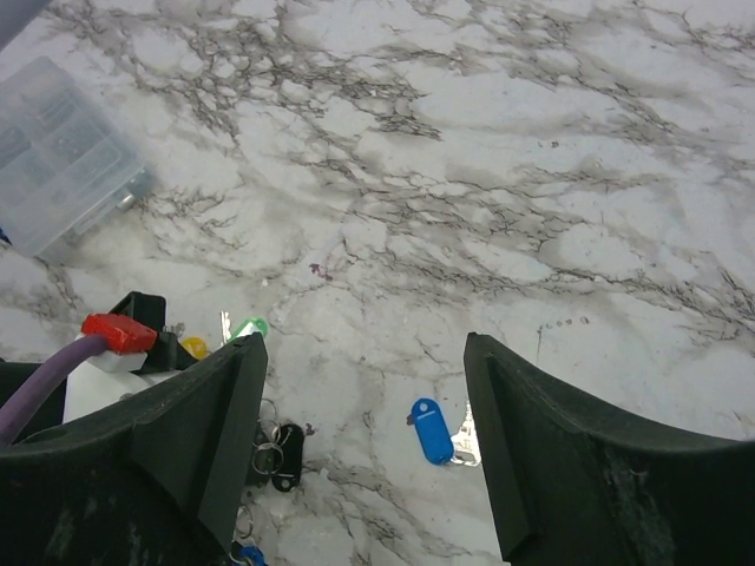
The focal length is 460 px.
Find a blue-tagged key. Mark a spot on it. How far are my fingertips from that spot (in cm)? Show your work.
Where the fingertips would meet: pixel (362, 347), depth: about 14.9 cm
Blue-tagged key: pixel (428, 419), depth: about 34.7 cm
Ahead = object depth - fingertip depth = 34.7 - 14.9 = 19.8 cm
Right of the fingertips: about 4.2 cm
Down from the fingertips: about 8.0 cm
Distance = sqrt(ahead^2 + right^2 + down^2) = sqrt(19.8^2 + 4.2^2 + 8.0^2) = 21.8 cm
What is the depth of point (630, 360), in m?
0.35
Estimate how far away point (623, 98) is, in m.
0.43
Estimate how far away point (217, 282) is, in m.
0.41
